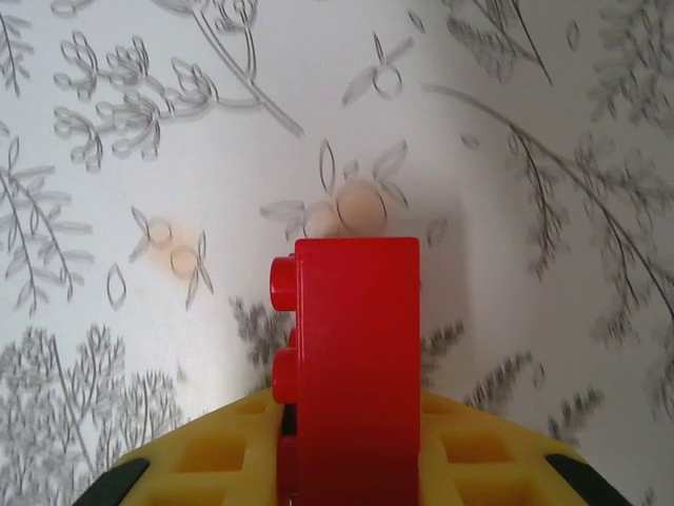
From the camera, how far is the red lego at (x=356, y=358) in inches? 2.4 inches
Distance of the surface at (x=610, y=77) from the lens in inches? 3.7 inches
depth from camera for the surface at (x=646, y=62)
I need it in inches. 3.7 inches
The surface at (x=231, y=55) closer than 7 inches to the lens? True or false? True
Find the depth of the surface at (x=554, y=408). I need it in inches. 3.9 inches
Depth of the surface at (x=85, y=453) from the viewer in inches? 3.9 inches
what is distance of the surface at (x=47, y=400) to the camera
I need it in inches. 3.9 inches
